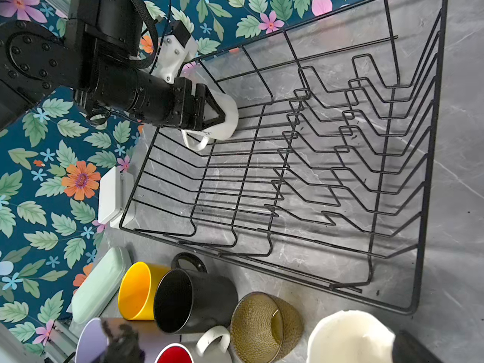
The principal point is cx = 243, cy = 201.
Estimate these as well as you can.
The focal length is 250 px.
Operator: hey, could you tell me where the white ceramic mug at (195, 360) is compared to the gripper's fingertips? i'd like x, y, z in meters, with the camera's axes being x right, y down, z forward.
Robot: [-0.084, 0.138, 0.222]
